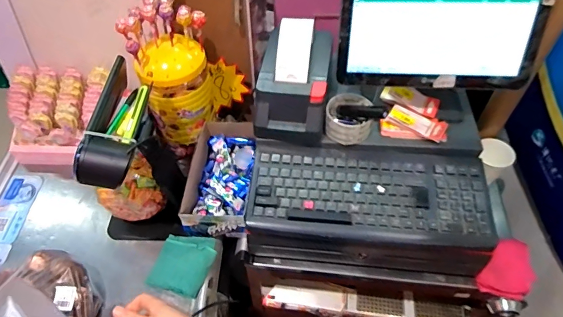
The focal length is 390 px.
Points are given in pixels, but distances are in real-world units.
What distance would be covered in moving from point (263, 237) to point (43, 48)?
0.634 metres

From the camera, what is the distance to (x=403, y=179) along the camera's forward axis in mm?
671

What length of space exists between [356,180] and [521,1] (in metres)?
0.349

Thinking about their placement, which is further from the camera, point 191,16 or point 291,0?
point 291,0

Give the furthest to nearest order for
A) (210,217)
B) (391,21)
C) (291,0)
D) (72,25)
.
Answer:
1. (291,0)
2. (72,25)
3. (210,217)
4. (391,21)

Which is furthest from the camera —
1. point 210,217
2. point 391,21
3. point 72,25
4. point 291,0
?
point 291,0

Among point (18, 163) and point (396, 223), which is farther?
point (18, 163)

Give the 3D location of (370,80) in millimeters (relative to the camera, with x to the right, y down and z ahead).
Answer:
(143, -126, 655)

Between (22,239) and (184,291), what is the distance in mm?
375

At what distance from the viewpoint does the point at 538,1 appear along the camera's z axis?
593mm

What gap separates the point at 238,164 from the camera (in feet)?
2.688

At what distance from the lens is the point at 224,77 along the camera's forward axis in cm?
90.8

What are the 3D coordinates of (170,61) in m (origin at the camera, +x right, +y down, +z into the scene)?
(-0.212, -0.184, 0.741)

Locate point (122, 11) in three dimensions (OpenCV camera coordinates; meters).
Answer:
(-0.313, -0.288, 0.763)

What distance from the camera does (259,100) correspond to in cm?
68.1

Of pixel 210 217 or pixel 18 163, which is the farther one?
pixel 18 163

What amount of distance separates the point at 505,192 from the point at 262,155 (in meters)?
0.613

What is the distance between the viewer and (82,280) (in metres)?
0.650

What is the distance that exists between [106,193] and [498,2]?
70.5cm

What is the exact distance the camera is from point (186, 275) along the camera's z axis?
679 mm

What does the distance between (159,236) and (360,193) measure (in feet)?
1.308

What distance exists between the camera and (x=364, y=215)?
640mm

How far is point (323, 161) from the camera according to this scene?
2.267 ft
